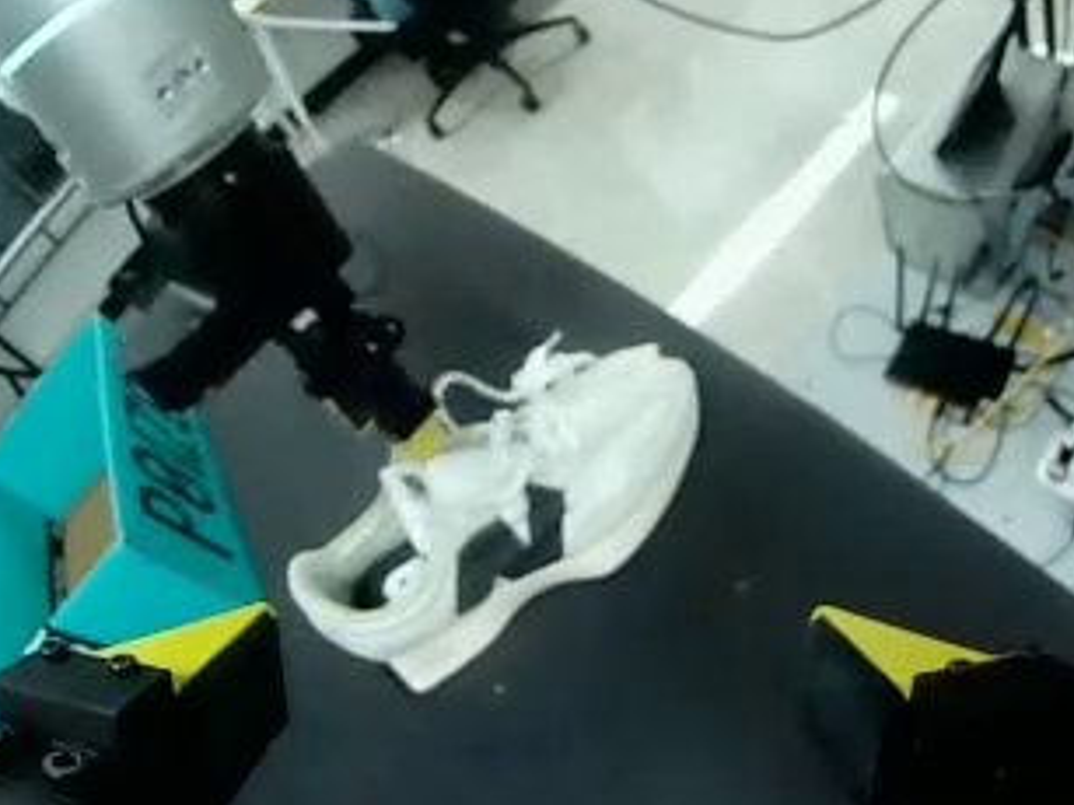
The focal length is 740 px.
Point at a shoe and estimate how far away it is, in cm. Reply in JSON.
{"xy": [540, 495], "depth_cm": 42.8}
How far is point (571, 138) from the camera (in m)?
2.17
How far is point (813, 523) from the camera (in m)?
0.41
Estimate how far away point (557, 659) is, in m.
0.43
